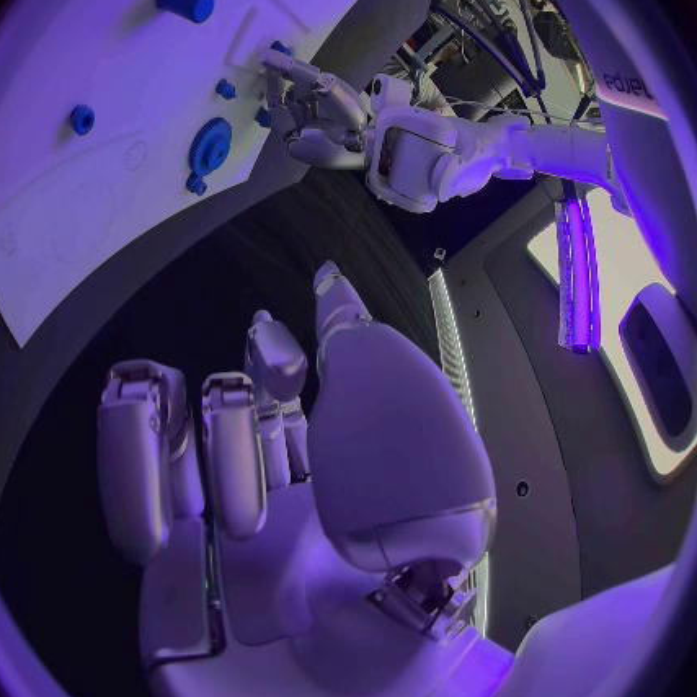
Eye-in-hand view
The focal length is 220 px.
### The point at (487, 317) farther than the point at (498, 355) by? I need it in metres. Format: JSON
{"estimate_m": 0.29}

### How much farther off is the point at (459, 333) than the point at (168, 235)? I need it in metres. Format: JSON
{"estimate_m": 1.88}

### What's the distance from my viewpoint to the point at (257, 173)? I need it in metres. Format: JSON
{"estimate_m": 0.37}

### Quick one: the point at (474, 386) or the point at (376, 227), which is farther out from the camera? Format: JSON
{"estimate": "point at (376, 227)"}

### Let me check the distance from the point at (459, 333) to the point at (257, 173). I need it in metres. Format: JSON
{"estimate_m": 2.19}

